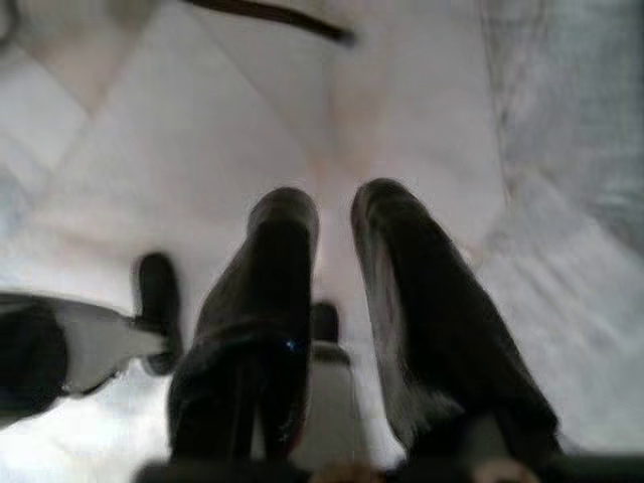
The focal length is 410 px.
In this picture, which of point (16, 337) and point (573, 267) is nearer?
point (16, 337)

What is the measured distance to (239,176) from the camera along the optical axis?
2.157 feet

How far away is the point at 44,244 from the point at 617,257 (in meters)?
0.952

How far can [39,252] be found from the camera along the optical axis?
2.169 ft

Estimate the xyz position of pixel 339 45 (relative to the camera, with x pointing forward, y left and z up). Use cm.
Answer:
(65.1, -3.0, 30.9)

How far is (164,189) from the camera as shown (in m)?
0.656

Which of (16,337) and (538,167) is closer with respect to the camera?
(16,337)

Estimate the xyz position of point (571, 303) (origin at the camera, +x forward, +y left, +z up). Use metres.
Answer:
(0.680, -0.422, -0.112)

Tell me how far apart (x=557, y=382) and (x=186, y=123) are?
75.7 centimetres

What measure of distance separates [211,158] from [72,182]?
0.755 ft

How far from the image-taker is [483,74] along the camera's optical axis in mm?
664

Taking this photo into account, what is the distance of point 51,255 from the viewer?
26.02 inches

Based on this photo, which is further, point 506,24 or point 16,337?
point 506,24

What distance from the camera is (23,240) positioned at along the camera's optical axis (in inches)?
26.02

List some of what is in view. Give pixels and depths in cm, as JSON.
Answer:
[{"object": "pale floor", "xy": [202, 121], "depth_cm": 65.4}]

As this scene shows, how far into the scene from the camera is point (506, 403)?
9.1 cm

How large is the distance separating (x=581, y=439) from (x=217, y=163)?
2.526 feet

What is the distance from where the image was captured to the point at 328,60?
65.3 cm
